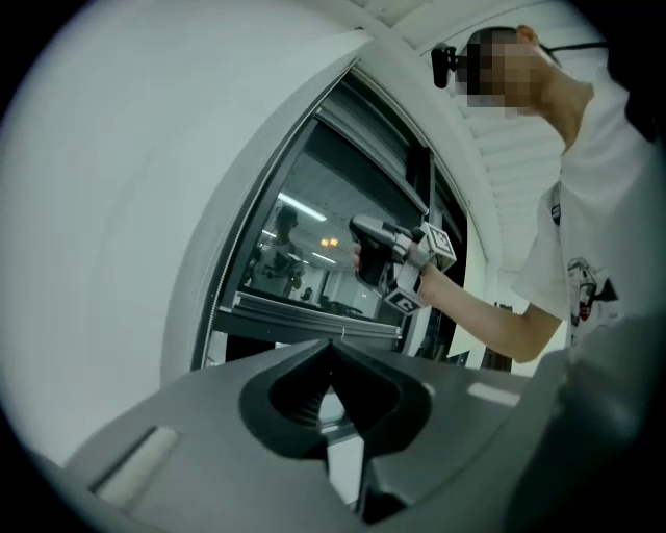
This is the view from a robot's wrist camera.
how far away is the point at x=381, y=310 from the point at x=454, y=350
Answer in centimetres. Number only. 102.5
Depth reading at the point at x=381, y=310? Answer in centimetres. Number only. 69.7
How far away does the point at x=429, y=339 sit from the point where this was shot? Answer in centimetres. Number only. 123.6
How much distance lies between the point at x=340, y=147 and the point at x=270, y=265, point to point? Answer in centimetres. Number only. 56.5
Depth to the point at x=270, y=265, please. Answer in centimetres. Number only. 45.6
If I'm looking through this camera, how far away is the point at x=454, y=350? Answer in centimetres. Number only. 103.3
in the picture how much farther away the point at x=340, y=147 is than the point at x=283, y=333
Answer in centimetres. Number only. 13.8
